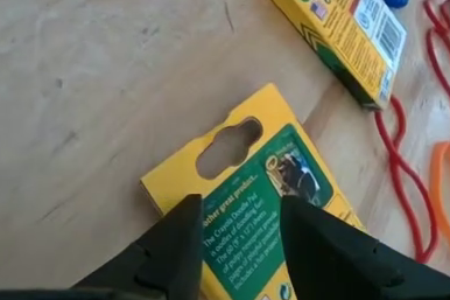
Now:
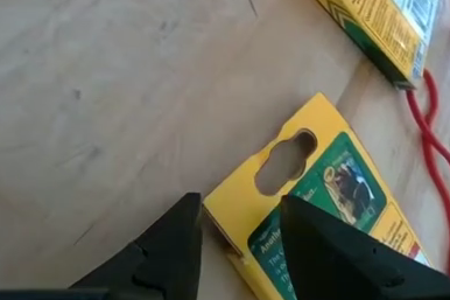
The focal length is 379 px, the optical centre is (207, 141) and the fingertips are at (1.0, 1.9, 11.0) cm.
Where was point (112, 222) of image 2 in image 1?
[81, 202]
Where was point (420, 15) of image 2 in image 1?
[388, 46]
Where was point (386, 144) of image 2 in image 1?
[354, 160]
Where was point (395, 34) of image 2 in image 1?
[364, 59]
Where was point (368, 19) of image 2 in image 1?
[338, 43]
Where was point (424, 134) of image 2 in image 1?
[391, 155]
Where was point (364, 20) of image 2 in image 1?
[334, 43]
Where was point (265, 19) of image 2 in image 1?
[241, 35]
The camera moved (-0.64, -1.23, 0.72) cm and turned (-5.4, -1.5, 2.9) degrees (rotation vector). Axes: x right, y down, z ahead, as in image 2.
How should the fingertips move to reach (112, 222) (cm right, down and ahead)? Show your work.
In image 1: (81, 202)
Lens distortion: small
Without the rotation = (81, 202) rotated by (5.4, 1.5, -2.9) degrees = (96, 171)
Shift in y = 171 − 222 = -51 px
Pixels from centre = 171 − 141 = 30 px
Depth = (focal length × move down − pixels from centre × move ahead) / shift = (379 × (-1.23) − 30 × 0.72) / (-51) = (-466.17 − 21.6) / (-51) = -487.77 / (-51) = 9.6 cm
Right of the camera = (x − centre x) × depth / focal length = (112 − 207) × 9.6 / 379 = -2.4 cm
Down from the camera = (y − centre y) × depth / focal length = (222 − 141) × 9.6 / 379 = 2.1 cm
Offset = (right, down, depth) − fingertips = (-2.4, 2.1, 9.6) − (1.0, 1.9, 11.0) = (-3.4, 0.2, -1.4) cm
Between the fingers? maybe
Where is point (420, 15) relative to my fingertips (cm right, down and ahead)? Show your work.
In image 1: (388, 46)
Lens distortion: small
Without the rotation = (388, 46) rotated by (5.4, 1.5, -2.9) degrees = (400, -4)
Shift in x = 400 − 420 = -20 px
Pixels from centre = 400 − 207 = 193 px
Depth = (focal length × move right − pixels from centre × move ahead) / shift = (379 × (-0.64) − 193 × 0.72) / (-20) = (-242.56 − 138.96) / (-20) = -381.52 / (-20) = 19.1 cm
Right of the camera ≈ 10.9 cm
Down from the camera ≈ -6.4 cm
Offset = (right, down, depth) − fingertips = (10.9, -6.4, 19.1) − (1.0, 1.9, 11.0) = (9.9, -8.3, 8.1) cm
Between the fingers? no
